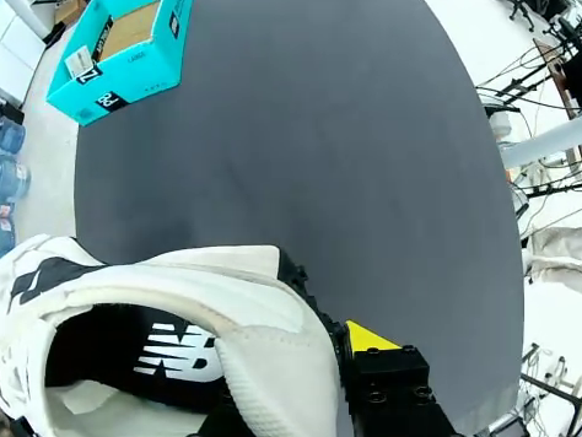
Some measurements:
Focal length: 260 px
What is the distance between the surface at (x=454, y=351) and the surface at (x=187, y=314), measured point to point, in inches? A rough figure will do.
22 in

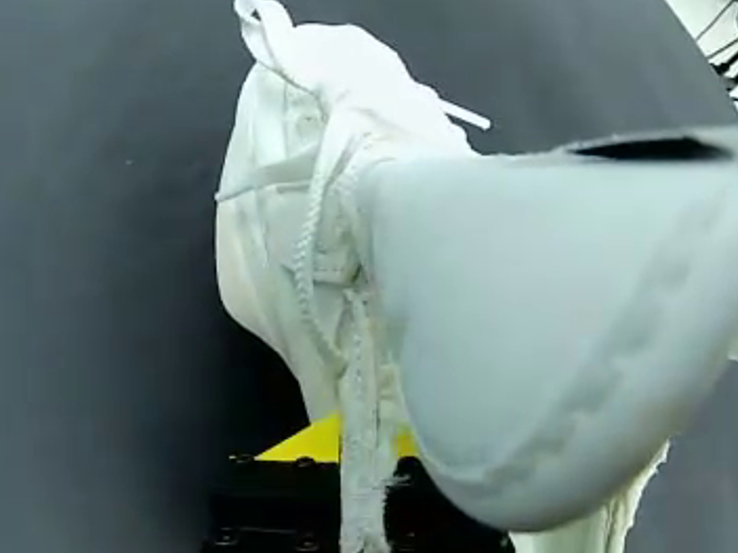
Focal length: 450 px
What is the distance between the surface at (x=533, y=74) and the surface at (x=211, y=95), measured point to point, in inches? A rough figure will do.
8 in

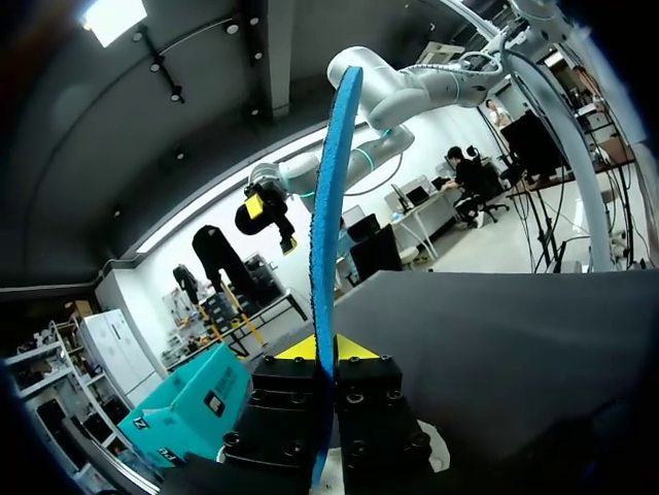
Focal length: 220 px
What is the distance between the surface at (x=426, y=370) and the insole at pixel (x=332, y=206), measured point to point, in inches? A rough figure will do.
13 in

